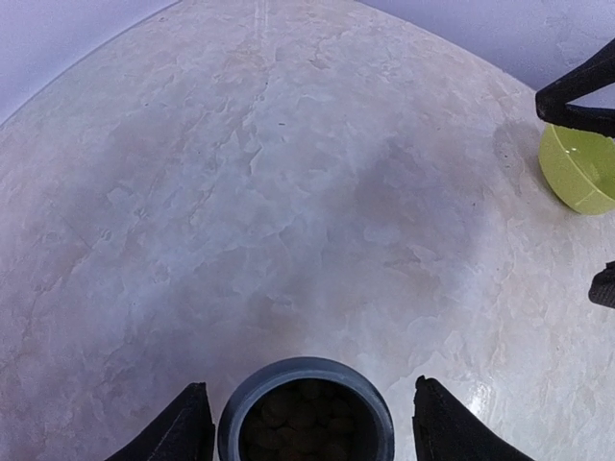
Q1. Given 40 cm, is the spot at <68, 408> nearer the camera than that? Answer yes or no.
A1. yes

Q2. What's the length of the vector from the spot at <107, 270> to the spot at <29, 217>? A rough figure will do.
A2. 9 cm

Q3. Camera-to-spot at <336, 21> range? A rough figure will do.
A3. 35 cm

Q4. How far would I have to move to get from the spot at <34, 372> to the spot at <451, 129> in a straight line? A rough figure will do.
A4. 37 cm

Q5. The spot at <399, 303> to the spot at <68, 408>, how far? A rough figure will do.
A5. 21 cm

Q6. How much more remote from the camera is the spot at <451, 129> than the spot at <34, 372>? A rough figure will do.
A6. 13 cm

